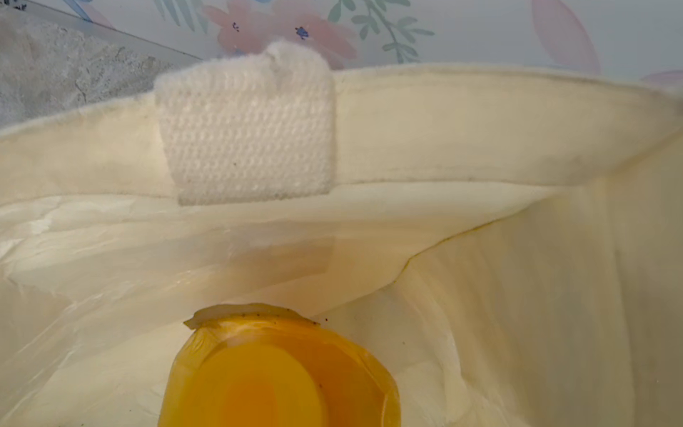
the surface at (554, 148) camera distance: 12.5 cm
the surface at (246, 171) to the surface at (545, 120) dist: 7.1 cm
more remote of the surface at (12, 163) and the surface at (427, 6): the surface at (427, 6)
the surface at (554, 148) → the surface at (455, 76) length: 3.2 cm
